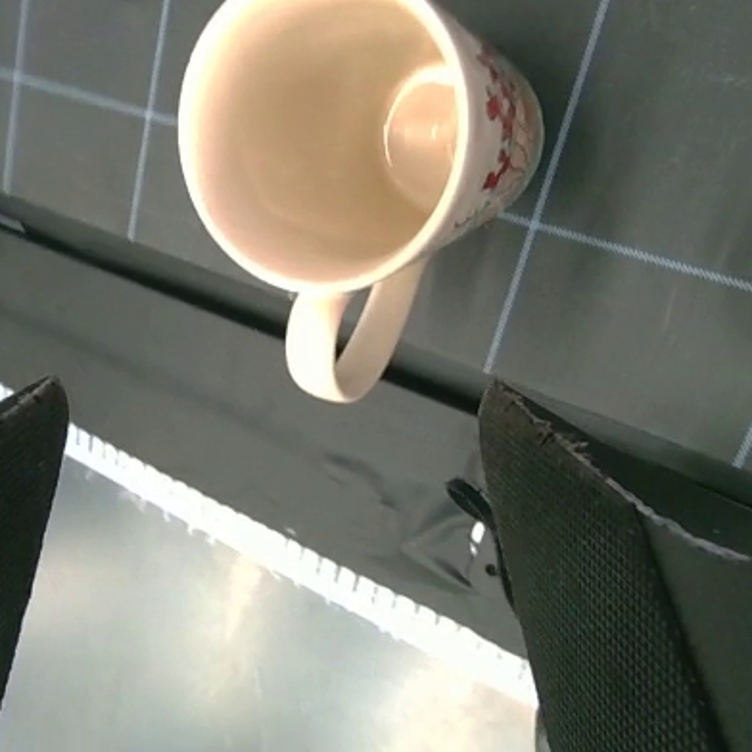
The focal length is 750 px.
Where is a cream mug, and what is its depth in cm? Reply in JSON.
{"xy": [355, 133], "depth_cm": 31.1}
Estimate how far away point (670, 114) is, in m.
0.285
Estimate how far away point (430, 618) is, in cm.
37.2
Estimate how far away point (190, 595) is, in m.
0.452
